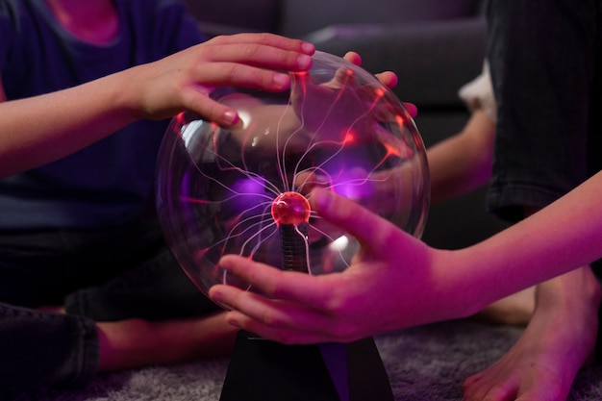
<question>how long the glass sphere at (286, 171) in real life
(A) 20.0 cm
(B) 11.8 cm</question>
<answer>A</answer>
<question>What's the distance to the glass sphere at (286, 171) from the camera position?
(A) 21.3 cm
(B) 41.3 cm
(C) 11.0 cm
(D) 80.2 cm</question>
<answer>D</answer>
